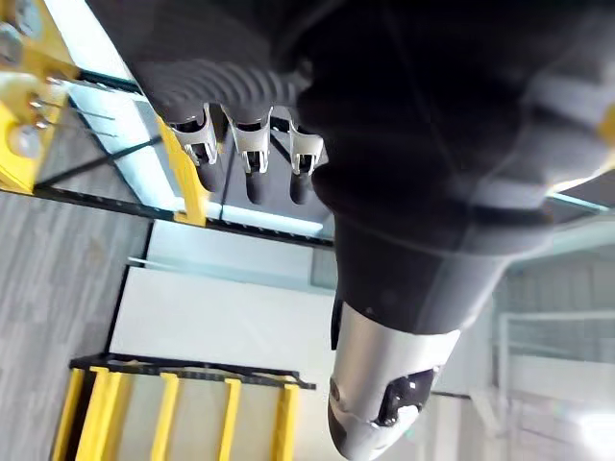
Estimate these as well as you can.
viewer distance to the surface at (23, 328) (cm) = 121.1
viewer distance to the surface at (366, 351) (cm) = 9.0
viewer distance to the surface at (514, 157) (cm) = 5.0
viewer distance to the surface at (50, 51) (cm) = 82.4
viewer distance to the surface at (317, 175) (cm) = 7.3
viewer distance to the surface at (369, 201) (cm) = 6.4
